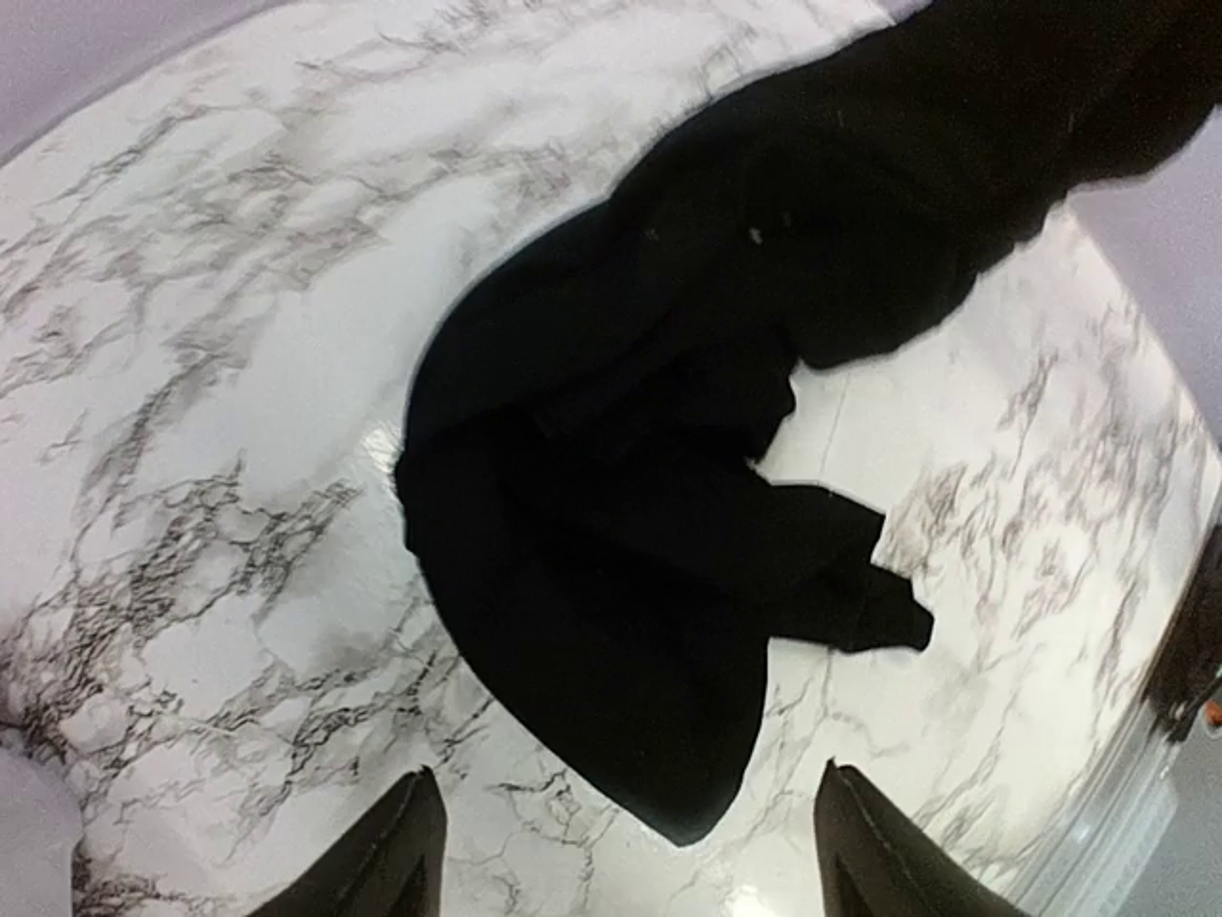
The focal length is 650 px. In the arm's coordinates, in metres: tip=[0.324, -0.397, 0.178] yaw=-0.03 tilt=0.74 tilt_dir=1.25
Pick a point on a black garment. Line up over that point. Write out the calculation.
Black garment: at (617, 568)
Spot straight below the gripper: (543, 722)
Offset right in the picture ~ 0.026 m
Offset up in the picture ~ 0.054 m
Picture right, in the arm's axes = (cos(yaw), sin(yaw)) = (cos(-0.03), sin(-0.03)) = (1.000, -0.030)
Picture up, in the arm's axes = (-sin(yaw), cos(yaw)) = (0.030, 1.000)
Move = offset right * picture right + offset up * picture up = 0.026 * (1.000, -0.030) + 0.054 * (0.030, 1.000) = (0.028, 0.053) m
Target = tip + move = (0.324, -0.397) + (0.028, 0.053) = (0.352, -0.344) m
Distance to move = sqrt(0.028**2 + 0.053**2) = 0.060 m
Lined up before the move (within 0.02 m)? 0.060 >= 0.02, so no
